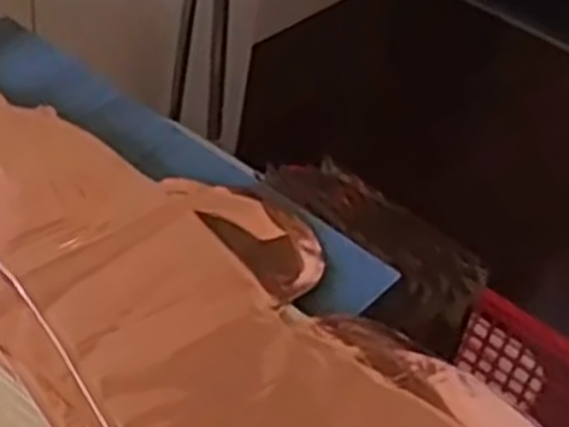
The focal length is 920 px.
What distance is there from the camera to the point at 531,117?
211.3 centimetres

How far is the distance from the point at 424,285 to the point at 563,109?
1.28 m

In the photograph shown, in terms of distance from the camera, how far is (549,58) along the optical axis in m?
2.09

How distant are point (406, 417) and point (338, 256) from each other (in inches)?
5.30

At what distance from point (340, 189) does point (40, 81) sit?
1.196 ft

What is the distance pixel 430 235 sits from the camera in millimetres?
907

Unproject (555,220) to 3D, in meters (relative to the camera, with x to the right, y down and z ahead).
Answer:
(0.568, 0.020, 2.124)

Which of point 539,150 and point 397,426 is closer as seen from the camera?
point 397,426

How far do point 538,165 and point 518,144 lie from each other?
2.47 inches

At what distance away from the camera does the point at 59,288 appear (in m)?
0.53

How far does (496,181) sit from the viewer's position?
2196 millimetres

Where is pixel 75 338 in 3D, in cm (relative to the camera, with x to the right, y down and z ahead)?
(-11.8, 7.1, 51.0)

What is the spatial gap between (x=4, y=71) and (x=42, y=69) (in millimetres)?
29

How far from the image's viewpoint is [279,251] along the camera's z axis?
59.7 cm

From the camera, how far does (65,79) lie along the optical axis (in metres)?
0.68

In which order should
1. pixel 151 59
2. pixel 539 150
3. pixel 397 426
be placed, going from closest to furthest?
1. pixel 397 426
2. pixel 151 59
3. pixel 539 150

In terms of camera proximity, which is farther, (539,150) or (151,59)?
(539,150)

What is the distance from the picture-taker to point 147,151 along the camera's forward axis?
2.216 feet

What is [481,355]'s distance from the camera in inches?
38.49

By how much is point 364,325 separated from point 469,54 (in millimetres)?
1741

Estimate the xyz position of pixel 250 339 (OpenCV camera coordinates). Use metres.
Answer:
(-0.020, 0.073, 0.532)

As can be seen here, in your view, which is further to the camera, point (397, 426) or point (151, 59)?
point (151, 59)

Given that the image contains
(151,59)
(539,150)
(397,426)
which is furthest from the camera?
(539,150)
